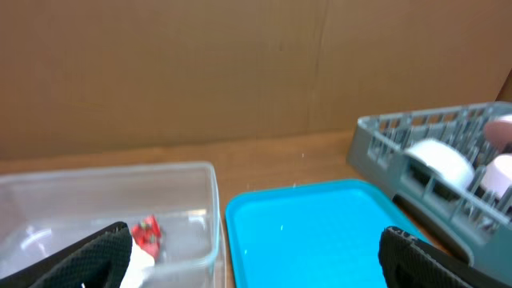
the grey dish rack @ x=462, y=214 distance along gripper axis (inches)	9.0
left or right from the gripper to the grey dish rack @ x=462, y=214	right
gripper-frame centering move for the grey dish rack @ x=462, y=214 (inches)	12.1 right / 7.5 down
